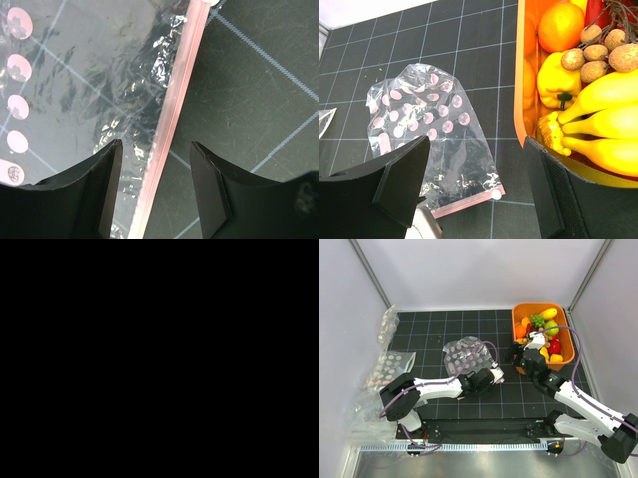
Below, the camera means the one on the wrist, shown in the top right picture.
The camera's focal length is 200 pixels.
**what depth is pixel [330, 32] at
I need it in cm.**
69.7

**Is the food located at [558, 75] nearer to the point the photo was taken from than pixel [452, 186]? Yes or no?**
yes

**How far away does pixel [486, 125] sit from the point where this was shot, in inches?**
15.0

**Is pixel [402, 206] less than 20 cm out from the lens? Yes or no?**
yes

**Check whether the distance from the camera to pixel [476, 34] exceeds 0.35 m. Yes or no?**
yes

